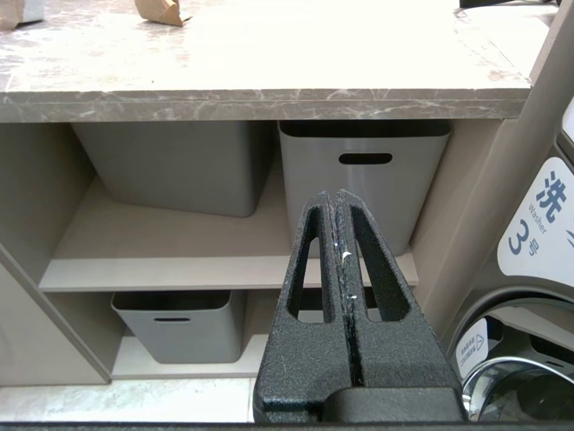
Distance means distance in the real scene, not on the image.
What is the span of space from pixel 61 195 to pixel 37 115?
0.452m

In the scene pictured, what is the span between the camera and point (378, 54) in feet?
1.490

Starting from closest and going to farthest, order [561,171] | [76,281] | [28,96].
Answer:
[561,171] → [28,96] → [76,281]

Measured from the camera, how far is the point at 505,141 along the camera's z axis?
1.440 feet

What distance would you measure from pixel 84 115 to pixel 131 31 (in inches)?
6.13

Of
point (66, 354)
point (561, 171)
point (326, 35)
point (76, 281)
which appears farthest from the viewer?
point (66, 354)

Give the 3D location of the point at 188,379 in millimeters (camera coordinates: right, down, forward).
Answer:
(-271, 446, 1061)

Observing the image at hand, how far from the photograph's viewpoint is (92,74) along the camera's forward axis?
42.3 centimetres

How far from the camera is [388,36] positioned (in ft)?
1.603

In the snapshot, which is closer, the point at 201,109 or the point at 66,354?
the point at 201,109

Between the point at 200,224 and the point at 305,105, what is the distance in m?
0.504

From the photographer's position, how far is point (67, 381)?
102.5cm

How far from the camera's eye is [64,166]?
0.831 meters

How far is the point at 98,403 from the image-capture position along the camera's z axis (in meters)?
1.021

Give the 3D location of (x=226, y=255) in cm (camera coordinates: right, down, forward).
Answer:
(-12.4, 8.1, 79.1)

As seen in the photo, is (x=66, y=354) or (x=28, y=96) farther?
(x=66, y=354)

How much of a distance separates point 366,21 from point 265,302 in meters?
0.858

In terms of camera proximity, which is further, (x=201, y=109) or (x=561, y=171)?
(x=201, y=109)

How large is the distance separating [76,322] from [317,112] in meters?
0.759

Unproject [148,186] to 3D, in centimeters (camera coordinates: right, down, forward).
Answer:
(-29.0, -6.1, 82.1)

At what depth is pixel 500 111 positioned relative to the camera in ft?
1.362

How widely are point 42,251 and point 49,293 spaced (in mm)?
85

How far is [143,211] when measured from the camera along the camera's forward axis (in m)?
0.881
